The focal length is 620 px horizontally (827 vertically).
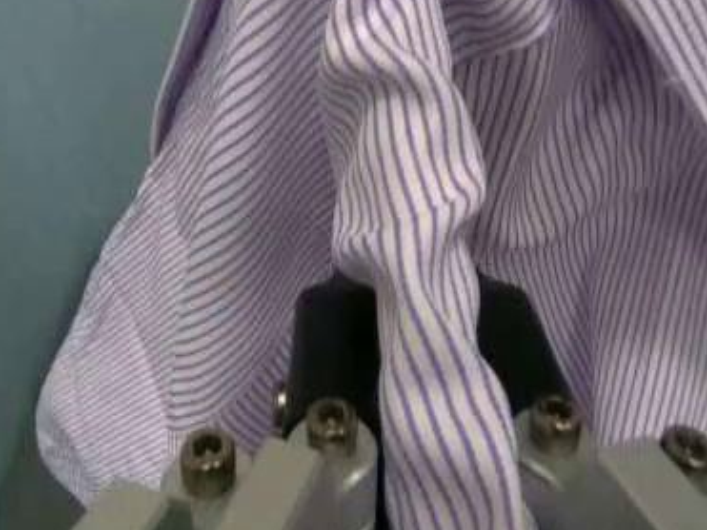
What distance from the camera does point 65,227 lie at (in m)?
0.639

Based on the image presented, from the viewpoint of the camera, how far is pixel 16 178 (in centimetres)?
58.3

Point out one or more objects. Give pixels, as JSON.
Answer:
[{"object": "shirt", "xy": [648, 107]}]

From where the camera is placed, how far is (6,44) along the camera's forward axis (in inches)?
22.10

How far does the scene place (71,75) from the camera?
0.584 meters

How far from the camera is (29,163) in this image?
59.8 centimetres

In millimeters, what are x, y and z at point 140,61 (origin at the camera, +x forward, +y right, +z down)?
(575, -201, -142)

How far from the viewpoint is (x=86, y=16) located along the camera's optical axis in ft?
1.816

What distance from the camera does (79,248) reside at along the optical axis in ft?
2.146

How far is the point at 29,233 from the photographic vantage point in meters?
0.597
